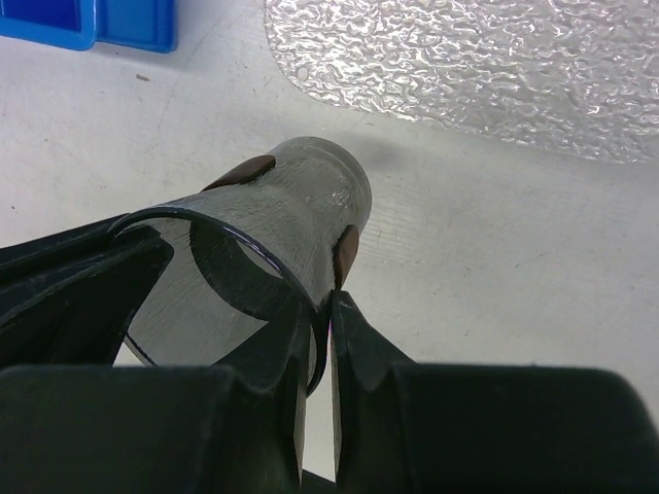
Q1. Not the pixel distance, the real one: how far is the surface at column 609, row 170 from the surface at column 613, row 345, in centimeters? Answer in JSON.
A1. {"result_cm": 13.2}

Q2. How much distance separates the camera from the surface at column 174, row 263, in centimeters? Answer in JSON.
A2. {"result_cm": 16.2}

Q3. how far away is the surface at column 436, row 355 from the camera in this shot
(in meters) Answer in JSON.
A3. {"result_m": 0.339}

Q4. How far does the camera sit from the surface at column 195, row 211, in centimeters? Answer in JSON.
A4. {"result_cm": 11.5}

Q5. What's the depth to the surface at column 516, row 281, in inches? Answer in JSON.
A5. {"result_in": 11.8}

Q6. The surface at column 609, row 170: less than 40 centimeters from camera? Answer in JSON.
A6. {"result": true}

